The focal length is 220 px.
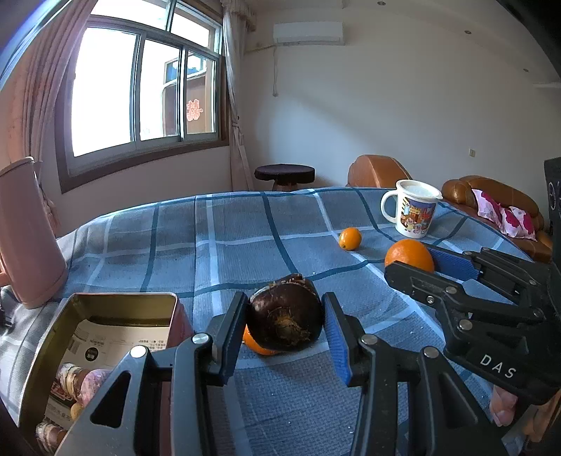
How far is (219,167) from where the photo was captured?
2100 mm

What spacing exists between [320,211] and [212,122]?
2.154m

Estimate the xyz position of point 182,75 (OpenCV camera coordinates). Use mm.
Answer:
(-835, -1388, 1251)

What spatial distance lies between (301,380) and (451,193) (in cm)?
253.9

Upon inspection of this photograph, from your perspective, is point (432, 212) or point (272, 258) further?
point (432, 212)

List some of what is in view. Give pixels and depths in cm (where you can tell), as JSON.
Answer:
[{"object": "dark purple-brown round fruit", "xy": [285, 320], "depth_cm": 10.2}, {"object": "orange", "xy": [256, 346]}, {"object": "open gold tin", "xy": [105, 309], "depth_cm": 16.6}]

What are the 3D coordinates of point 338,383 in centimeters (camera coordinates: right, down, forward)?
(4.5, 11.4, 14.2)

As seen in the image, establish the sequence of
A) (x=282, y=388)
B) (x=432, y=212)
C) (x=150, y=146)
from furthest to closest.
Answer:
1. (x=150, y=146)
2. (x=432, y=212)
3. (x=282, y=388)

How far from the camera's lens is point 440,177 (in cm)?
202.4

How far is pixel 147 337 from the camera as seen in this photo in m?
0.169

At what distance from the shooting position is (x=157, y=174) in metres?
1.274

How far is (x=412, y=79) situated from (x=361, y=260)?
2.651m

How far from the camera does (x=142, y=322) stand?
182mm

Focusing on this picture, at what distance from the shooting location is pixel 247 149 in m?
2.486

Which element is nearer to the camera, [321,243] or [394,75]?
[321,243]

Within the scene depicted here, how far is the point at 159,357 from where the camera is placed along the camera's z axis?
0.066 metres

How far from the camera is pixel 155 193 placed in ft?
4.228

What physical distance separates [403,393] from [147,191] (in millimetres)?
1547
